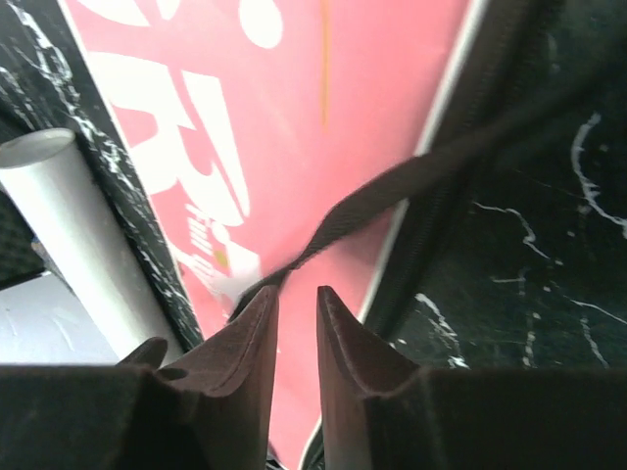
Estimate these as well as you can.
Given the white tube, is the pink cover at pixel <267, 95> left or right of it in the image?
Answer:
Right
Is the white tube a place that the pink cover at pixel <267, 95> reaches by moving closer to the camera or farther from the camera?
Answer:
Farther
